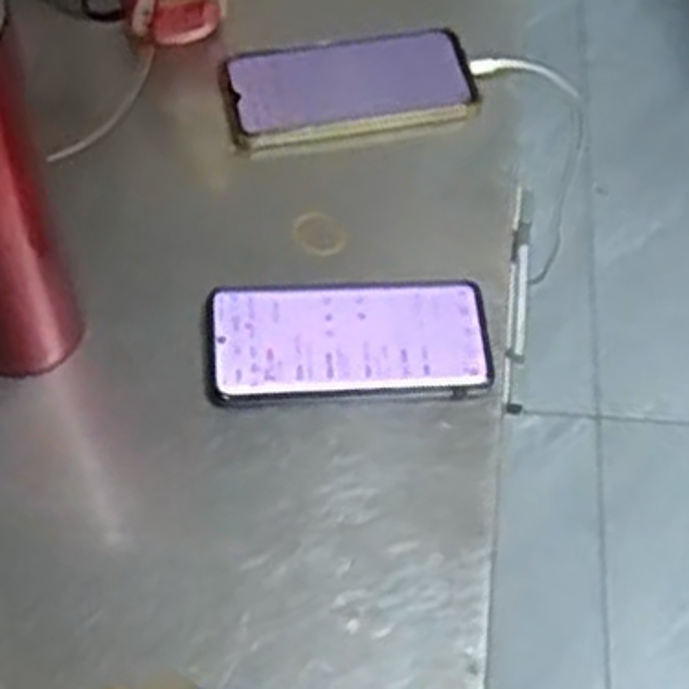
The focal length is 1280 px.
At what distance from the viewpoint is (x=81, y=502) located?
687 mm

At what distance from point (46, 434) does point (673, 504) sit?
3.332ft

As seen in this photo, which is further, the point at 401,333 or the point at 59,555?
the point at 401,333

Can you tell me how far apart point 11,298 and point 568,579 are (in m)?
0.970

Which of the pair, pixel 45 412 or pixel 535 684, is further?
pixel 535 684

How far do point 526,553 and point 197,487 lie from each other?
89.0cm

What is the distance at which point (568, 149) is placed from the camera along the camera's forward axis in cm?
174.7

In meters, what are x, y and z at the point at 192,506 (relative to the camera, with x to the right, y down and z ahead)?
(-0.081, 0.086, 0.681)

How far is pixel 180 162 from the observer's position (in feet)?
3.087

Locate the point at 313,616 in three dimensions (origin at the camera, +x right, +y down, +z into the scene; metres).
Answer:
(-0.016, 0.139, 0.652)

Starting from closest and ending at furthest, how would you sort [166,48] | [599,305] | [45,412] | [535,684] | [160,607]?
[160,607] → [45,412] → [166,48] → [535,684] → [599,305]

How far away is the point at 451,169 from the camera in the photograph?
887 millimetres

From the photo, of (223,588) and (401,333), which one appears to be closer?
(223,588)

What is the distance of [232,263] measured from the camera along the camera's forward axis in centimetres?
97.4

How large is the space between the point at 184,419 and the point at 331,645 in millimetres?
159

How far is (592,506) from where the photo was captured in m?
1.540

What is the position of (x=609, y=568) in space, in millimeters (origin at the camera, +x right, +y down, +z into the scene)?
(315, 267, 1505)

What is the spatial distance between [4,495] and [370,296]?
235 millimetres

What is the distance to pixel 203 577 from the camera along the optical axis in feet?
2.152

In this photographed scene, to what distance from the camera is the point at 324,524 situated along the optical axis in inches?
26.83

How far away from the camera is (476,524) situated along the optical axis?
2.264 ft

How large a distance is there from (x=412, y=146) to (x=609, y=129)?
99.7 cm

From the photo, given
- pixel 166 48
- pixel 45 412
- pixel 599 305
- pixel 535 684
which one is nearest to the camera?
pixel 45 412
